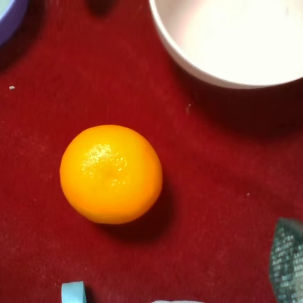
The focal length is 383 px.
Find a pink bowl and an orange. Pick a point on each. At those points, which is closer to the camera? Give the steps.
Pink bowl: at (230, 44), depth ≈ 34.3 cm
Orange: at (111, 173), depth ≈ 26.0 cm
Comparison: 26.0 < 34.3
Answer: orange
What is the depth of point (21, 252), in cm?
32.2
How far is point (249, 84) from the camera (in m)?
0.268
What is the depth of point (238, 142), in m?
0.334
